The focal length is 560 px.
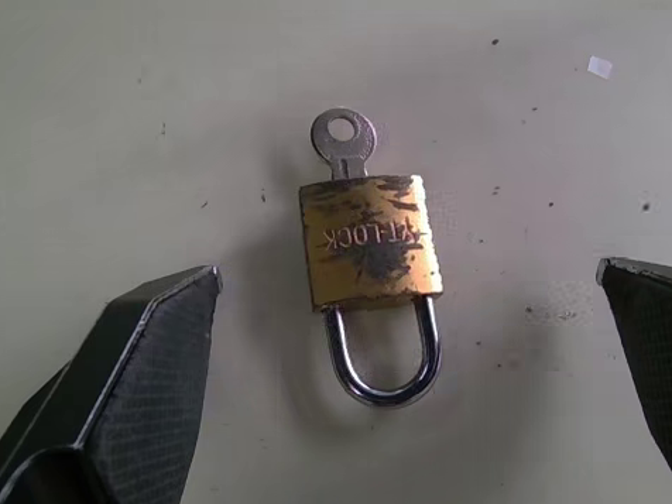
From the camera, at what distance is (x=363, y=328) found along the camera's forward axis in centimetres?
10.9

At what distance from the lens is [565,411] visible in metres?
0.10

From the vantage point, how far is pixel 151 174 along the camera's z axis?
11.4cm

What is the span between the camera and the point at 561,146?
0.403 ft

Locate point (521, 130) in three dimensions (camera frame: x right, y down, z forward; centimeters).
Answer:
(4.2, -2.7, 12.3)

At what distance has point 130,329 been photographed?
0.07 metres

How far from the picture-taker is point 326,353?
10.7 cm

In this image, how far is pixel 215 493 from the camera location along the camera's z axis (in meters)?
0.10

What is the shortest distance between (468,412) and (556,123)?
68 millimetres

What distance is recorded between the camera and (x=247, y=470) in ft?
0.32

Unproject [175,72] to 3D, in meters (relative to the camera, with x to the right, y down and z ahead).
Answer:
(-0.034, -0.038, 0.120)

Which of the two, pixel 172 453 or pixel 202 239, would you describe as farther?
pixel 202 239

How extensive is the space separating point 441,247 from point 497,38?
53mm

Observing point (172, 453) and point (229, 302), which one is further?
point (229, 302)

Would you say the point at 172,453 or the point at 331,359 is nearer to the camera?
the point at 172,453

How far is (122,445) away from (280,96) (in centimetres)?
7.9

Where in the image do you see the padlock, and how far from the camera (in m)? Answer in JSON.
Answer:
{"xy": [367, 259], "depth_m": 0.101}

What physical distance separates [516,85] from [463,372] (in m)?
0.07
